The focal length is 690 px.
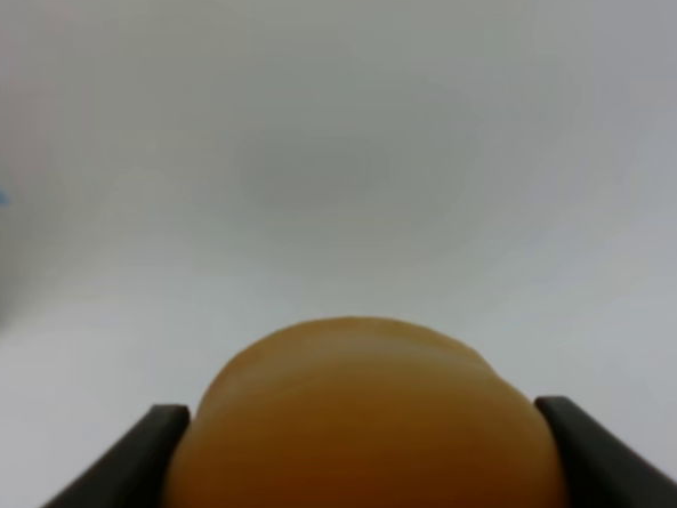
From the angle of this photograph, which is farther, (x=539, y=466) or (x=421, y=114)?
(x=421, y=114)

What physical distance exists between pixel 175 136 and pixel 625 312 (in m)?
0.14

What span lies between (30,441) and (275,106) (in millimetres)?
133

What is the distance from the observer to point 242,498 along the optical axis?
0.09m

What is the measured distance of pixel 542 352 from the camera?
0.700ft

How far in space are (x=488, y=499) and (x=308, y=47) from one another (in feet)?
0.43

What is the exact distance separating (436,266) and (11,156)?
12.3cm

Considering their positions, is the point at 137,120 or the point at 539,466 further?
the point at 137,120

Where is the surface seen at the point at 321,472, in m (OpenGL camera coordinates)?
(-0.002, -0.027, -0.085)

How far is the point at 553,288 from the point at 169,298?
4.51 inches

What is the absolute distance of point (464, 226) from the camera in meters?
0.20

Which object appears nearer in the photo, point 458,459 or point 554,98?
point 458,459

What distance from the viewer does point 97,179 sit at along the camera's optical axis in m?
0.19

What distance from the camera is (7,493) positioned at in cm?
22.7

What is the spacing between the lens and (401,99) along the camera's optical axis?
188 mm

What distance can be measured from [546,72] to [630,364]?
0.309 ft

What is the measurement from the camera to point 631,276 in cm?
20.6

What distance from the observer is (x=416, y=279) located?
0.20 metres

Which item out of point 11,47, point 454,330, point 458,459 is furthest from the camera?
point 454,330

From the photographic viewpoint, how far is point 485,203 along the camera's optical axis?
0.20 m

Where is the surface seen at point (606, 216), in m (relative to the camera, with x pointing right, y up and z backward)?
(0.077, 0.011, -0.199)

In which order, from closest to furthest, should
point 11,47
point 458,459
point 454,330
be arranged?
point 458,459 → point 11,47 → point 454,330

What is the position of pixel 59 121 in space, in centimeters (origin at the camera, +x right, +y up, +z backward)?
(-7.5, 3.6, -18.8)
